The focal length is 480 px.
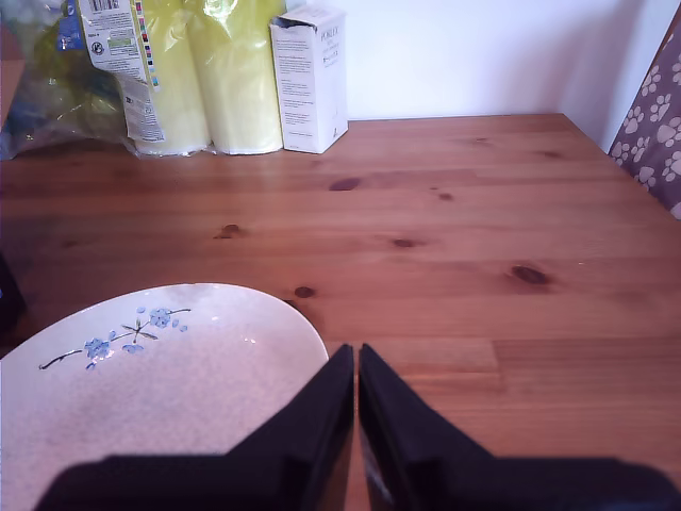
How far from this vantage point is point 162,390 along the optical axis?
0.936 feet

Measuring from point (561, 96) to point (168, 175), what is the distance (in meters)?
0.542

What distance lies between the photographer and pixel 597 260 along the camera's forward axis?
390mm

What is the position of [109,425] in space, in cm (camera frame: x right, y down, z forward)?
(-13.1, 9.2, 26.7)

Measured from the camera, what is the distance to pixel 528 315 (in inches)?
13.32

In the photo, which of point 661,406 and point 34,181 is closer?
point 661,406

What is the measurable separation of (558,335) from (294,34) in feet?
1.374

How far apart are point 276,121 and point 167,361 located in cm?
38.6

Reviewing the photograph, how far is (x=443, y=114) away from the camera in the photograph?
2.307ft

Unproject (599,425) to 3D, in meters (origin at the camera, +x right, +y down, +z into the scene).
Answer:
(0.136, 0.090, 0.262)

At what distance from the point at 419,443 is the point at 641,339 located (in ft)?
0.965

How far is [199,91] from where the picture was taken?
596mm

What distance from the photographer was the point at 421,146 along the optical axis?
0.616 m

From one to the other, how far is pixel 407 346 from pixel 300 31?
384 millimetres

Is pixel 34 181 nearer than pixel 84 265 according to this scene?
No

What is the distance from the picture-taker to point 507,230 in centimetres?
43.5

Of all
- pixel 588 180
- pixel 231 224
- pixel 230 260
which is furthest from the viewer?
pixel 588 180

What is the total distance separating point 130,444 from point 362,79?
56.0 cm

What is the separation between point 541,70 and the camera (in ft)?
2.180

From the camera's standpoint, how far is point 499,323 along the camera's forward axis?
33.3 centimetres

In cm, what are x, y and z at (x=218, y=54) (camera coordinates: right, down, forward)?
(-14.7, -23.2, 55.1)

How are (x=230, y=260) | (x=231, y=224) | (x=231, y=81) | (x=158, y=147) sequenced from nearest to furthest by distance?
1. (x=230, y=260)
2. (x=231, y=224)
3. (x=231, y=81)
4. (x=158, y=147)
